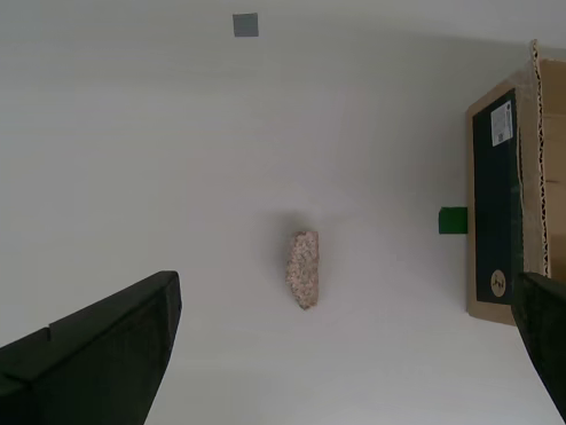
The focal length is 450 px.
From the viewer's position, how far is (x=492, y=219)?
1.216 feet

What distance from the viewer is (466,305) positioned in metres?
0.405

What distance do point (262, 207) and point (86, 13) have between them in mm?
245

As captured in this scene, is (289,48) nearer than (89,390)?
No

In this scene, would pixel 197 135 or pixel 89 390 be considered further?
pixel 197 135

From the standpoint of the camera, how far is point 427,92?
43.1cm

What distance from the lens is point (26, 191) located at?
40.1 cm

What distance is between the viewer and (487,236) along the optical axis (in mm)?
376

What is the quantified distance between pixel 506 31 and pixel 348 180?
0.226 metres

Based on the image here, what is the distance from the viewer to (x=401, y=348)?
39.7 cm

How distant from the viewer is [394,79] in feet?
1.414

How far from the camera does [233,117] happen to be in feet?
1.375

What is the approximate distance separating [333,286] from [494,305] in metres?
0.135

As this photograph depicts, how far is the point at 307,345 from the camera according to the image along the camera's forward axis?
0.394 metres

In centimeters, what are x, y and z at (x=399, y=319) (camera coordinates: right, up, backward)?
(10.4, -9.6, -40.0)

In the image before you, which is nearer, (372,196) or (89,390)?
(89,390)

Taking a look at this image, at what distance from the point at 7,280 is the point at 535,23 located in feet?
1.812

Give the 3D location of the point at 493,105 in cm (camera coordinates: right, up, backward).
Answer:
(17.7, 8.9, -37.2)

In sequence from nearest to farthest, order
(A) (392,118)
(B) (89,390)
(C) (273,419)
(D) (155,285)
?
(B) (89,390) < (D) (155,285) < (C) (273,419) < (A) (392,118)

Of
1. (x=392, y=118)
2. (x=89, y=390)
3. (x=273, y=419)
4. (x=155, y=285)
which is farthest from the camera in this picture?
(x=392, y=118)

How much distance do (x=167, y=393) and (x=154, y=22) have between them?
33.5cm

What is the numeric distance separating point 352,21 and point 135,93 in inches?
8.53

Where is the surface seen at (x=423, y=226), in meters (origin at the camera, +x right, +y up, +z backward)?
(0.130, -0.013, -0.413)
